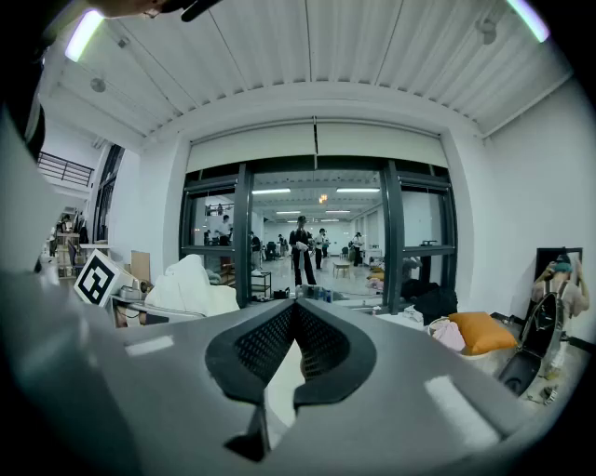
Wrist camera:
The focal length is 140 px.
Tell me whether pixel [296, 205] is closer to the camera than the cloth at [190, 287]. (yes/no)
no
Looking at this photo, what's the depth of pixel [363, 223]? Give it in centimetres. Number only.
538.4
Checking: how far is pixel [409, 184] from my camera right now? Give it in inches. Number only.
51.0
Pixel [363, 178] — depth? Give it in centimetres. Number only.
349.0
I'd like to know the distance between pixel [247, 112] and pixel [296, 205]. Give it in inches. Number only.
156.7
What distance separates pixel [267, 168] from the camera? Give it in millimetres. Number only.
1702
